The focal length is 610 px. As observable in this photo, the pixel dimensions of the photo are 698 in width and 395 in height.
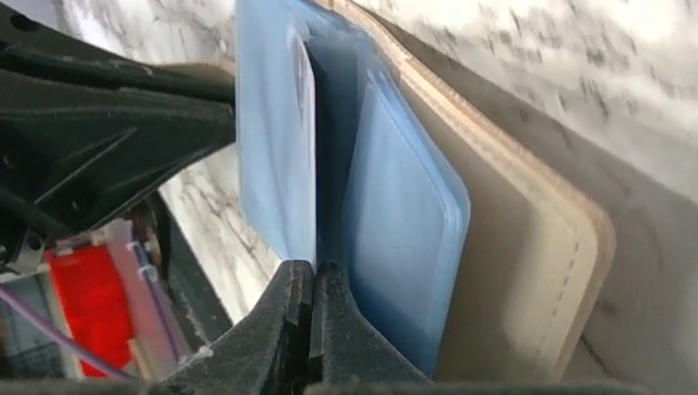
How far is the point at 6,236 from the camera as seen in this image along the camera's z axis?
219mm

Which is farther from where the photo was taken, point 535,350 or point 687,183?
point 535,350

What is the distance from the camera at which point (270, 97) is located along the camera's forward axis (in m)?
0.18

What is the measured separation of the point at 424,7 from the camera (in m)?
0.13

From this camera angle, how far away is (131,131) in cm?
20.8

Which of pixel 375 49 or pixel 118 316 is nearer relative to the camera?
pixel 375 49

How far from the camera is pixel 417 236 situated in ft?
0.38

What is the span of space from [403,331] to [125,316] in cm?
79.4

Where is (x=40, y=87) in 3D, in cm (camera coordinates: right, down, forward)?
(-10.0, -3.5, 19.4)

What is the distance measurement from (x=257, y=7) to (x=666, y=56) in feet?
0.39

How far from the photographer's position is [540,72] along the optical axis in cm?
10.5

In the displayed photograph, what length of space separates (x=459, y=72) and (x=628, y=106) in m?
0.04

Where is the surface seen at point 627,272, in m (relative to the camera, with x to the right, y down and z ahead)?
(0.045, 0.012, 0.100)

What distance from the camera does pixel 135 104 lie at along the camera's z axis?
0.663ft

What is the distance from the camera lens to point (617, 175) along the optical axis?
9.7 cm

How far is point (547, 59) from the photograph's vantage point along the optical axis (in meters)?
0.10

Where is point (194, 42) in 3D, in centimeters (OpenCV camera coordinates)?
(-6.9, -6.8, 26.8)

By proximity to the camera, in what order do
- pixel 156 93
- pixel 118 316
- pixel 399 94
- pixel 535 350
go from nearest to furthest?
pixel 535 350, pixel 399 94, pixel 156 93, pixel 118 316

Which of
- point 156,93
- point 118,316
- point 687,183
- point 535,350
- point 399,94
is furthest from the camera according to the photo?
point 118,316

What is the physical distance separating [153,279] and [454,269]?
490 millimetres

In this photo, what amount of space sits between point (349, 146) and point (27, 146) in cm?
12.8

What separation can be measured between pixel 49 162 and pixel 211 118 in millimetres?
61

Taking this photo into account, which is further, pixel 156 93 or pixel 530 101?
pixel 156 93
